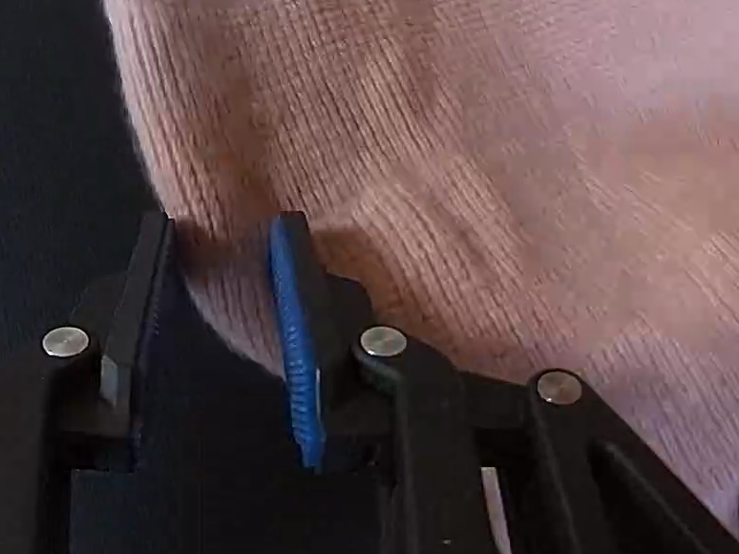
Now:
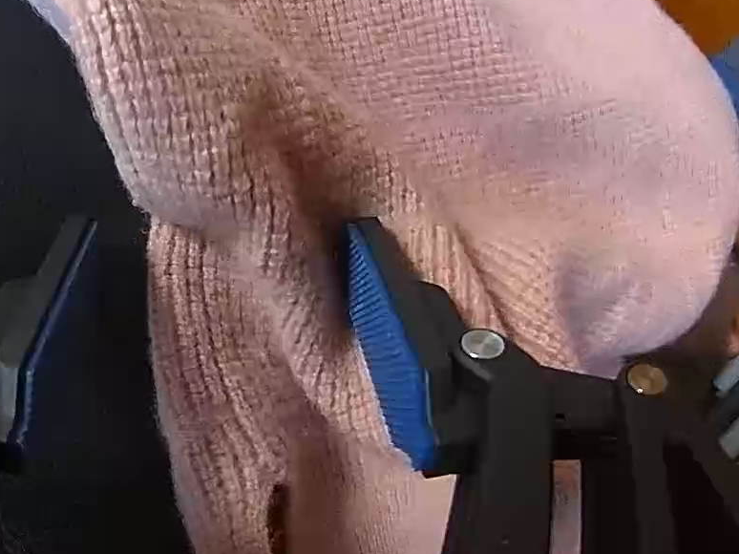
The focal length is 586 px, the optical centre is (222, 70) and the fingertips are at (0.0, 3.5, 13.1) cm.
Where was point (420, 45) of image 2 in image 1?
[614, 7]
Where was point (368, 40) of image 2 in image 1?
[563, 13]
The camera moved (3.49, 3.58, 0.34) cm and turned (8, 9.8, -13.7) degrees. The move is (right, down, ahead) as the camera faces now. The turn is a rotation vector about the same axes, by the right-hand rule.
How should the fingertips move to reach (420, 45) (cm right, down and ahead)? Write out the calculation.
In image 1: (614, 7)
Lens distortion: large, but it has little effect on this depth
With the camera's turn undone = (614, 7) rotated by (-8, -9.8, 13.7) degrees = (479, 166)
Shift in y = 166 - 45 = 121 px
Pixels from centre = 166 - 70 = 96 px
Depth = (focal length · move down - pixels from centre · move ahead) / shift = (586 · 3.58 - 96 · 0.34) / 121 = (2097.88 - 32.64) / 121 = 2065.24 / 121 = 17.1 cm
Right of the camera ≈ 6.0 cm
Down from the camera ≈ -0.8 cm
Offset = (right, down, depth) - fingertips = (6.0, -0.8, 17.1) - (0.0, 3.5, 13.1) = (6.0, -4.3, 4.0) cm
Between the fingers? no
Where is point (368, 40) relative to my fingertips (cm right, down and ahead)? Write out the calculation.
In image 1: (563, 13)
Lens distortion: large, but it has little effect on this depth
With the camera's turn undone = (563, 13) rotated by (-8, -9.8, 13.7) degrees = (436, 161)
Shift in y = 161 - 40 = 121 px
Pixels from centre = 161 - 70 = 91 px
Depth = (focal length · move down - pixels from centre · move ahead) / shift = (586 · 3.58 - 91 · 0.34) / 121 = (2097.88 - 30.94) / 121 = 2066.94 / 121 = 17.1 cm
Right of the camera = (x - centre x) · depth / focal length = (368 - 222) · 17.1 / 586 = 4.3 cm
Down from the camera = (y - centre y) · depth / focal length = (40 - 70) · 17.1 / 586 = -0.9 cm
Offset = (right, down, depth) - fingertips = (4.3, -0.9, 17.1) - (0.0, 3.5, 13.1) = (4.3, -4.4, 4.0) cm
Between the fingers? no
